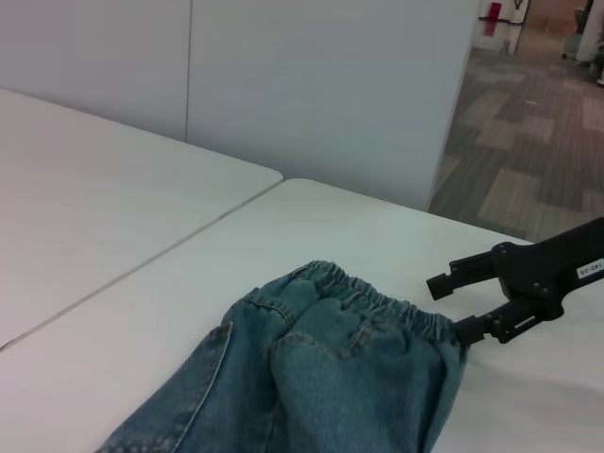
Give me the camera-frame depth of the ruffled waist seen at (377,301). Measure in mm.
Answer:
I'd estimate 473 millimeters.
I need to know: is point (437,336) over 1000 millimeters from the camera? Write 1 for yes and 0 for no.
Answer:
0
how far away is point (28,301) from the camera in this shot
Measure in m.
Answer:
Approximately 0.481 meters.
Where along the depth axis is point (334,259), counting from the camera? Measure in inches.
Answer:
Maybe 24.2 inches.
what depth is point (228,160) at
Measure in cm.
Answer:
About 85.2 centimeters from the camera.
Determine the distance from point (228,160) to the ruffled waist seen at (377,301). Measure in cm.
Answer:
I'd say 44.4 centimeters.
